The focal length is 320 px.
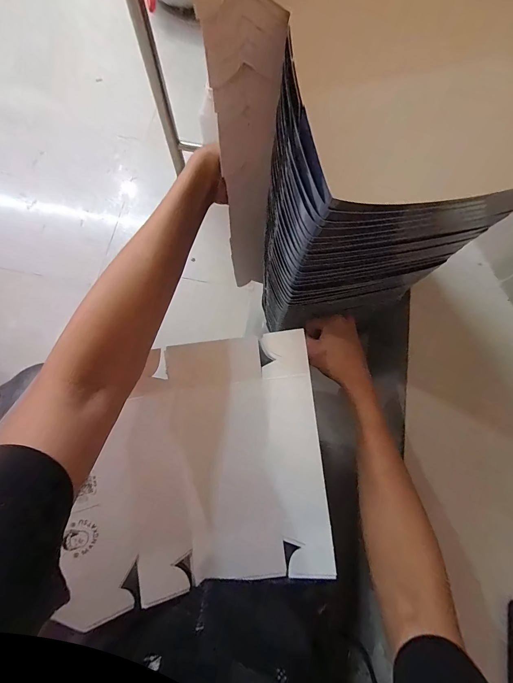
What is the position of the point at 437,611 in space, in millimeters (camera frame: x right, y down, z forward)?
(167, 249, 293)

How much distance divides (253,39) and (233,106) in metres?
0.051

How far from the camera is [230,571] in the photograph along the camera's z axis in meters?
0.374

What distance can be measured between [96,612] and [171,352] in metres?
0.282

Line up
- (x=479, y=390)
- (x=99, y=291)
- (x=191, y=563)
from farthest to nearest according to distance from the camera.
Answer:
(x=479, y=390) → (x=191, y=563) → (x=99, y=291)

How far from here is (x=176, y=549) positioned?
0.372 metres

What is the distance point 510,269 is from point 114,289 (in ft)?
1.817

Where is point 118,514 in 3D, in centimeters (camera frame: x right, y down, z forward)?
(-15.2, 19.2, 35.2)

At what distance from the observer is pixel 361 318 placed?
500mm

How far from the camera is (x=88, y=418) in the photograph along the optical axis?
0.238 meters

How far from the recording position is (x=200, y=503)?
1.264 feet

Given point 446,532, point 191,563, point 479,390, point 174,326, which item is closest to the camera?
point 191,563

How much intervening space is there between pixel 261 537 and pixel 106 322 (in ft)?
0.997

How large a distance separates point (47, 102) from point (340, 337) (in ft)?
4.749

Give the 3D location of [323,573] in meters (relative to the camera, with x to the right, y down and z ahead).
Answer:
(0.076, 0.263, 0.360)

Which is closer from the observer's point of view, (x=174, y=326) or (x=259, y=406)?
(x=259, y=406)

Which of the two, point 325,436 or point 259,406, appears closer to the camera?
point 259,406

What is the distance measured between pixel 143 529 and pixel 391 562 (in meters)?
0.271

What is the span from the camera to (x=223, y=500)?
38.8cm

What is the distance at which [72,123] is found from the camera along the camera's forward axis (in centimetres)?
118.2

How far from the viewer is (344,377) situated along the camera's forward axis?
0.399 m

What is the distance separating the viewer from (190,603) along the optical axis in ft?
1.185

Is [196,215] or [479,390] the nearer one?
[196,215]
